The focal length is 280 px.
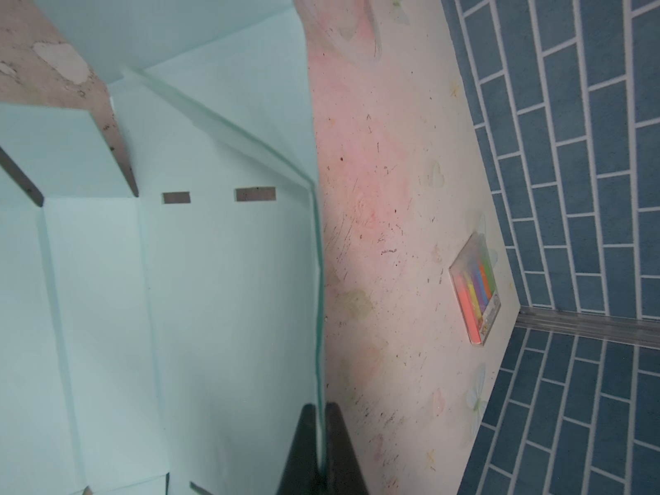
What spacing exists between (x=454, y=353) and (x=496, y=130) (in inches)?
14.23

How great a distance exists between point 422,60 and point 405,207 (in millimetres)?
188

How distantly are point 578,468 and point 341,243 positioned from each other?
52.7cm

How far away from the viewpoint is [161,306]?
150 mm

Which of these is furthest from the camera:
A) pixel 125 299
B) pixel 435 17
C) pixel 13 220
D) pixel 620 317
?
pixel 620 317

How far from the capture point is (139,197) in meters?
0.146

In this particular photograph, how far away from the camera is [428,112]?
15.44 inches

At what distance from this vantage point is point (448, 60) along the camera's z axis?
42.9 cm

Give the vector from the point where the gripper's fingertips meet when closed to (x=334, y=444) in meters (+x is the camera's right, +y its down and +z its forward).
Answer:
(0.006, -0.005, -0.020)

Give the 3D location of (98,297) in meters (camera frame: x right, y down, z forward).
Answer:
(-0.119, 0.024, 0.137)

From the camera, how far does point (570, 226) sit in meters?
0.523

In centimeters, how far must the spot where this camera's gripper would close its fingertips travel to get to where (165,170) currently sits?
12.3

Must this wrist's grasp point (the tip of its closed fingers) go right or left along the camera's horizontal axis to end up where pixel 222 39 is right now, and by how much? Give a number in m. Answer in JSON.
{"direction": "left", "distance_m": 0.031}

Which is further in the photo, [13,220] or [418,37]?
[418,37]

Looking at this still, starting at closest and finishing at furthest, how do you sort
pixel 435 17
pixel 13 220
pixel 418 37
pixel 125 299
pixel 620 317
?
pixel 13 220
pixel 125 299
pixel 418 37
pixel 435 17
pixel 620 317

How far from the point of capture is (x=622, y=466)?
1.389 ft

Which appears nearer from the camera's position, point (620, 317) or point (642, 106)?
point (642, 106)

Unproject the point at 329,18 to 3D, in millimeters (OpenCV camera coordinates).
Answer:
(-1, -203, 273)

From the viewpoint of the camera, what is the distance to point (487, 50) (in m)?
0.451

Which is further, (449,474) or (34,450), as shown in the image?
(449,474)

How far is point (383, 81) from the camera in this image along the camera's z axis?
0.328 meters

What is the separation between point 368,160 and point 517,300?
52.3 centimetres

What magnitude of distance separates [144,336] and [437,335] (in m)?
0.363

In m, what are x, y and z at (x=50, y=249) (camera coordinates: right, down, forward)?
(-0.132, 0.001, 0.125)

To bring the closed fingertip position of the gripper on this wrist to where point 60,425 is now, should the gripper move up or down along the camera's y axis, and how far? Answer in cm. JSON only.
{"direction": "down", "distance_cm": 2.5}

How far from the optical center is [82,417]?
129 millimetres

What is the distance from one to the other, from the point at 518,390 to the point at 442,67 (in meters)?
0.579
